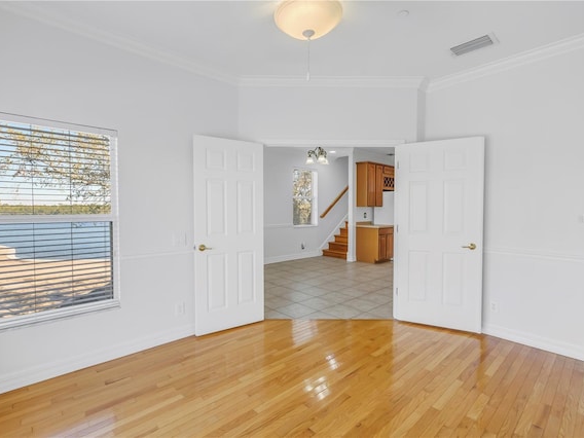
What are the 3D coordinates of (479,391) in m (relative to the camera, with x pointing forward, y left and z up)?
(2.35, -1.35, -1.24)

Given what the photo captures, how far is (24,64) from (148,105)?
3.00 ft

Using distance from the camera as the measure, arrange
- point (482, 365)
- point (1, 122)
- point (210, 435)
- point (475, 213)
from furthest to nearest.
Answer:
point (475, 213) → point (482, 365) → point (1, 122) → point (210, 435)

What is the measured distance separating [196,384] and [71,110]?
2390mm

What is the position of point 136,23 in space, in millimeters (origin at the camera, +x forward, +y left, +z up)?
(2575, 1261, 1583)

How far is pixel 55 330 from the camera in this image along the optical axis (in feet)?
8.25

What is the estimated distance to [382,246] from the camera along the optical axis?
24.9 ft

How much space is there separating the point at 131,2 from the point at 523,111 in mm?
3574

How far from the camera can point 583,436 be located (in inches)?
75.0

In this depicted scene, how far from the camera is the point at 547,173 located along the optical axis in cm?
305

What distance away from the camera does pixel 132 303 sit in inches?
115

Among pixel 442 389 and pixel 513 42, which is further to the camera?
pixel 513 42

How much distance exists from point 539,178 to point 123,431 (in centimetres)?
392

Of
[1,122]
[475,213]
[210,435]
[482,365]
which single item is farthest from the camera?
[475,213]

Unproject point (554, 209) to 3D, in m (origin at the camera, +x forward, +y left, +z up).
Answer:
(3.02, -2.42, 0.09)

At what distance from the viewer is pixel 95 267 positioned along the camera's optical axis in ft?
9.02

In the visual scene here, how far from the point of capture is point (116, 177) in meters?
2.83

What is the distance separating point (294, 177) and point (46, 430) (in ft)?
22.0

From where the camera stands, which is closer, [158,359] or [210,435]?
[210,435]

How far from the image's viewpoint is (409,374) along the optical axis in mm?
2572

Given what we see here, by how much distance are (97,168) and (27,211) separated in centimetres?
61

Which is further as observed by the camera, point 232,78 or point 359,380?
point 232,78

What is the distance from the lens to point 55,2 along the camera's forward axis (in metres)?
2.31
